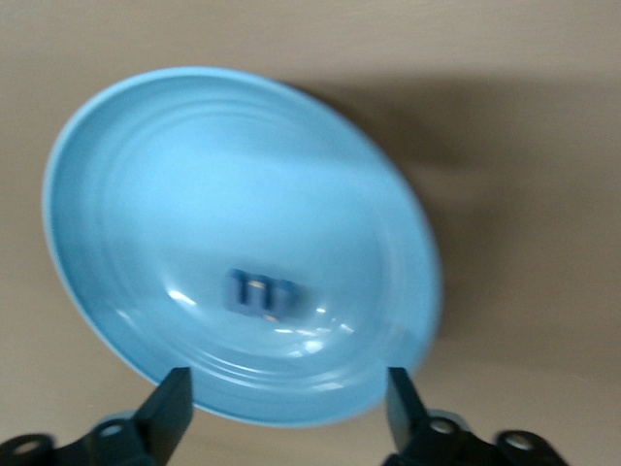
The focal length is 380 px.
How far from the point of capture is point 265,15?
0.490ft

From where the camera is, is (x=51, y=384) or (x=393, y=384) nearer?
(x=393, y=384)

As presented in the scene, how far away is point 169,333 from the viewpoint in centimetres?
22.9

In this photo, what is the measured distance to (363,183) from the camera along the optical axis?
16.1 cm

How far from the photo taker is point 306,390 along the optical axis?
0.220 metres

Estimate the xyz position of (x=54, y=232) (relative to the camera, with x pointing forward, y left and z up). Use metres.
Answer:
(0.191, 0.132, 0.002)

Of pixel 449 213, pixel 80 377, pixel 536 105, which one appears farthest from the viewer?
pixel 80 377

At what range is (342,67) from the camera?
151mm

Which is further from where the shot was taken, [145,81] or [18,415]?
[18,415]

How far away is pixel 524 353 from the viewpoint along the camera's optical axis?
7.55 inches

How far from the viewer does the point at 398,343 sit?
18.5 cm

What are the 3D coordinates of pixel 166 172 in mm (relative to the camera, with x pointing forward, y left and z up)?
(186, 73, 32)

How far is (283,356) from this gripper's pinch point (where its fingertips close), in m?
0.057

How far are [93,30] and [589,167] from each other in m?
0.220

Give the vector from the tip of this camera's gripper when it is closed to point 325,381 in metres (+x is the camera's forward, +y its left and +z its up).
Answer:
(0.052, -0.017, -0.020)

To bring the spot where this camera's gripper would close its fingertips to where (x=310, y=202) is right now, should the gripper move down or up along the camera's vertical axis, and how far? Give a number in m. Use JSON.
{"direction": "up", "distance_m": 0.078}

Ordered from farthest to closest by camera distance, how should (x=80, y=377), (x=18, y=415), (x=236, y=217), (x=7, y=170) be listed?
(x=18, y=415)
(x=80, y=377)
(x=7, y=170)
(x=236, y=217)

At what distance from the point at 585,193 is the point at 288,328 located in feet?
0.508

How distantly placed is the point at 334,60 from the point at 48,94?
147mm

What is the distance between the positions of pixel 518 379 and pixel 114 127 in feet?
0.782

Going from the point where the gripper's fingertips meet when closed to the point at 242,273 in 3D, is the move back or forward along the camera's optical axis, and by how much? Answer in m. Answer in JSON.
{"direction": "forward", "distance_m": 0.038}

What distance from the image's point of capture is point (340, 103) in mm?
158

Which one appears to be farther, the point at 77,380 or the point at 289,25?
the point at 77,380

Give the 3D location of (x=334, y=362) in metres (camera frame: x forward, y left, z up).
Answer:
(0.211, -0.012, -0.070)

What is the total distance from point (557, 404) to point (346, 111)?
0.624 feet

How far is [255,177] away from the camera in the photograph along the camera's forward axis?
0.579 ft

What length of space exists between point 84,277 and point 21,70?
0.356 feet
